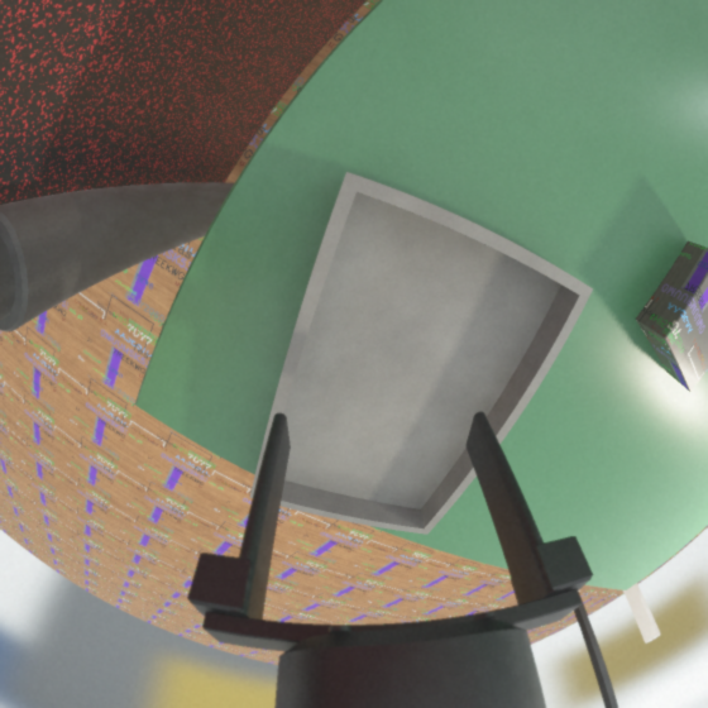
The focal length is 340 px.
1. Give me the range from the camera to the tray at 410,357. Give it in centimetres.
Roughly 18.2 centimetres
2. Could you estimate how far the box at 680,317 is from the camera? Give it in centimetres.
Roughly 13.9 centimetres
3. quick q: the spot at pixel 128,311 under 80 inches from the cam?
Yes
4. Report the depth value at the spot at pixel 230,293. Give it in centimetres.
Roughly 16.9 centimetres
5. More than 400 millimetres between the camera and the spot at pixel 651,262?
No
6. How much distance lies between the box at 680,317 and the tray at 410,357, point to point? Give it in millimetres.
Roughly 173 millimetres
